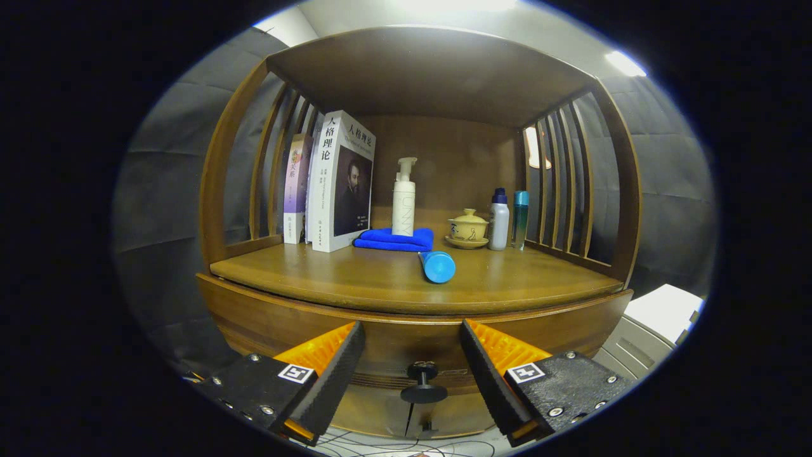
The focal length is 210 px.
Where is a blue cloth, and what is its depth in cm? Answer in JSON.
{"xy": [379, 238], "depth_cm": 36.5}
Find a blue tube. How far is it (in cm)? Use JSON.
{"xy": [438, 262], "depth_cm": 20.6}
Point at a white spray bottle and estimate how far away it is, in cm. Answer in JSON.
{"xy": [404, 186], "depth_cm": 39.3}
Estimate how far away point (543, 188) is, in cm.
38.4
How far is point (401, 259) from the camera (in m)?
0.298
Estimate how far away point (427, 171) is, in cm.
49.4
